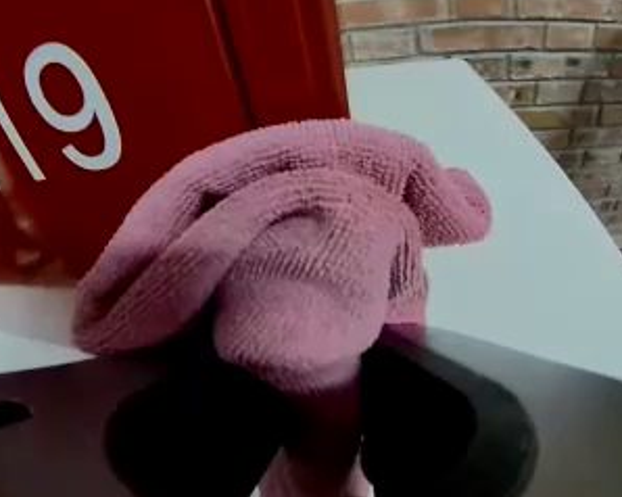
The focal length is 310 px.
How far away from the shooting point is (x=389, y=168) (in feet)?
0.284

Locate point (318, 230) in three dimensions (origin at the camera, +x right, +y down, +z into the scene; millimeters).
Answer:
(2, -5, 83)

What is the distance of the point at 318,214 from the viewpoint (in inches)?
3.28

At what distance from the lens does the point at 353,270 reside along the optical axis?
0.273 ft

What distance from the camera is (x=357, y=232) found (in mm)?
83

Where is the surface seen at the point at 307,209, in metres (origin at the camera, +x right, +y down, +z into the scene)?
(-0.001, -0.010, 0.084)

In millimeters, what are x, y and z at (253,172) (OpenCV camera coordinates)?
(-17, -22, 89)

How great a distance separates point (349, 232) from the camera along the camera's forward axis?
8.3 centimetres

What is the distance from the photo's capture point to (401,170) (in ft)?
0.285

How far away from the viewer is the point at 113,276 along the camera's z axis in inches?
3.65

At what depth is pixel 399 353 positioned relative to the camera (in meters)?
0.083

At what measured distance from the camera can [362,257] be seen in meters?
0.083
